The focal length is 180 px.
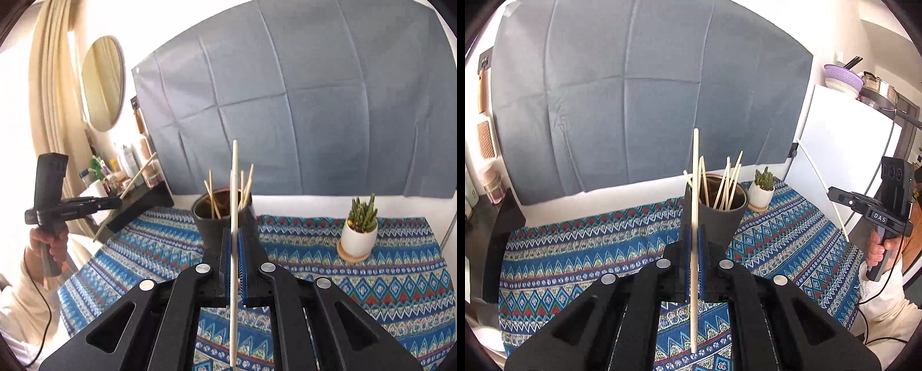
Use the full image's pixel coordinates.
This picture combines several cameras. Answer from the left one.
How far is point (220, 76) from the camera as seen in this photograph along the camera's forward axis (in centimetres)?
45.5

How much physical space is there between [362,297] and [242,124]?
1.669 ft

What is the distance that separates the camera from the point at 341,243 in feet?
1.00

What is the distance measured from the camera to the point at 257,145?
1.681ft

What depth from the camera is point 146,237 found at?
54.1 centimetres

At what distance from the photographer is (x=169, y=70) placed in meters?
0.52

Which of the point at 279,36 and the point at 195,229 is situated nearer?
the point at 279,36

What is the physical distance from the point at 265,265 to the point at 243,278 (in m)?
0.01

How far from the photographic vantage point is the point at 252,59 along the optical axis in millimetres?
392

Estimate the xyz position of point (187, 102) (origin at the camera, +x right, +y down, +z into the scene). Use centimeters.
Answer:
(-13.5, -27.4, 54.9)

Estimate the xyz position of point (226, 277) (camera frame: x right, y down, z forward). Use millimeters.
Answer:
(-1, 42, 76)

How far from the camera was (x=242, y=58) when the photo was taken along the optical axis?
0.40 metres

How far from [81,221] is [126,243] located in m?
0.68

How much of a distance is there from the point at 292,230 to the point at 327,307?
389 mm

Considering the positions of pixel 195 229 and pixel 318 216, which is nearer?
pixel 318 216

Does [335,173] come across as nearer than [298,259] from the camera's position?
No

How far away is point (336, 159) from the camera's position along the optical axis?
1.367 feet
